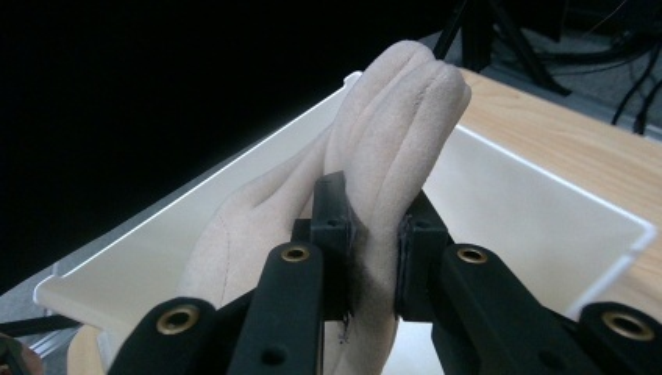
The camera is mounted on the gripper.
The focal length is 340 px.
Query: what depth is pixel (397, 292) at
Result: 0.086 m
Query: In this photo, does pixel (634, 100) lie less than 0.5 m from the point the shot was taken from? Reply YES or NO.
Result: NO
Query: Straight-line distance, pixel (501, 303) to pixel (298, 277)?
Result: 0.036 m
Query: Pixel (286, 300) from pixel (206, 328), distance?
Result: 0.014 m
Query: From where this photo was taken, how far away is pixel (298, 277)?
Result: 0.066 m
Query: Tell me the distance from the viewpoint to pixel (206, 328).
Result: 0.057 m
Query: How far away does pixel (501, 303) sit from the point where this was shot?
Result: 0.057 m
